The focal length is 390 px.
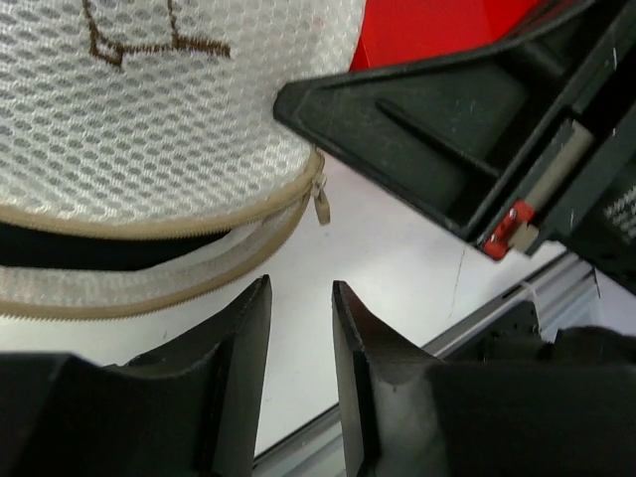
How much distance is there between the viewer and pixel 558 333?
37.2 cm

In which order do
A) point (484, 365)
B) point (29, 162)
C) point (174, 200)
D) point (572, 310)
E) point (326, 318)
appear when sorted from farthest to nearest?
point (572, 310)
point (326, 318)
point (174, 200)
point (29, 162)
point (484, 365)

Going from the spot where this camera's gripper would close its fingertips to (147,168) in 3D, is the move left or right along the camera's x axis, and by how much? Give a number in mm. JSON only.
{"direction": "left", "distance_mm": 44}

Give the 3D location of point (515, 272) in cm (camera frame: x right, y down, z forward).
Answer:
(24.9, 4.0, 48.4)

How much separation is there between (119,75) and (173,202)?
38 mm

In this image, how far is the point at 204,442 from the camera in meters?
0.065

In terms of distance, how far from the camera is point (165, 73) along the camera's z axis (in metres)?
0.108

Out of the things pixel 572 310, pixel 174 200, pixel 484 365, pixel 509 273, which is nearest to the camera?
pixel 484 365

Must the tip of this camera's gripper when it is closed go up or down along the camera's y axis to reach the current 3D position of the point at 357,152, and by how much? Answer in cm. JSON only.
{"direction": "up", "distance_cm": 4.9}

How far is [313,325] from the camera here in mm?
318

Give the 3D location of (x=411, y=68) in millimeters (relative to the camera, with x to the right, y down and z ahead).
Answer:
(32, -58, 129)

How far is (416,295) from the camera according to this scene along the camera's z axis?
385 millimetres

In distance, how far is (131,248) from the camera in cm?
12.6

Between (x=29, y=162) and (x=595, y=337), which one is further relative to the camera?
(x=595, y=337)

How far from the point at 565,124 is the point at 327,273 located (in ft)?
0.746

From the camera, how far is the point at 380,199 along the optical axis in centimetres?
36.3

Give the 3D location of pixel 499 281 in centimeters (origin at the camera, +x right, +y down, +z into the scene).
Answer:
(21.9, 4.9, 46.4)

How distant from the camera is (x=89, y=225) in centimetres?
10.9

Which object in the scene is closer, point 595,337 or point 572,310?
point 595,337

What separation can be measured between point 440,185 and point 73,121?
11.7cm

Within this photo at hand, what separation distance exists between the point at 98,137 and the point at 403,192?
9.7 cm

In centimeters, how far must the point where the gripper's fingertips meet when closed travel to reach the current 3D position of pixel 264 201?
3.6

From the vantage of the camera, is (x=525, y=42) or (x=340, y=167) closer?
(x=525, y=42)

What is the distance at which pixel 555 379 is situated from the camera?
0.108 feet

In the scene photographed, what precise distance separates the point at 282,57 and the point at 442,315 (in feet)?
1.125

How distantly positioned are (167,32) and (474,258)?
406 mm

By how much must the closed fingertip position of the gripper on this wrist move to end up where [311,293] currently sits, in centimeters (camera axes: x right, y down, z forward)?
(0.2, 2.5, 16.8)
